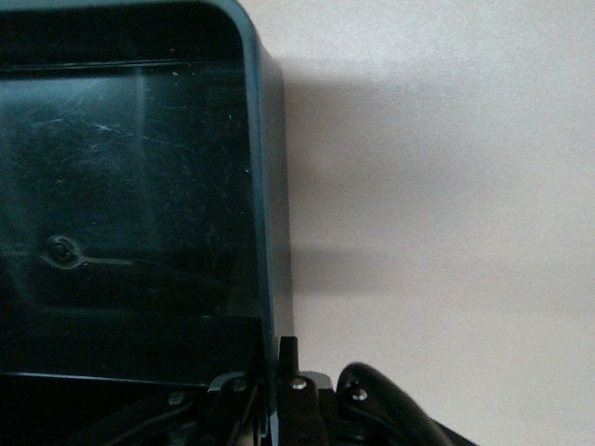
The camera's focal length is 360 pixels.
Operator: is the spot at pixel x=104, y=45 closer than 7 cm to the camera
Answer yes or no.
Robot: No
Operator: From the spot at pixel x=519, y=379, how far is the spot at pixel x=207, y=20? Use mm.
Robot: Approx. 286 mm
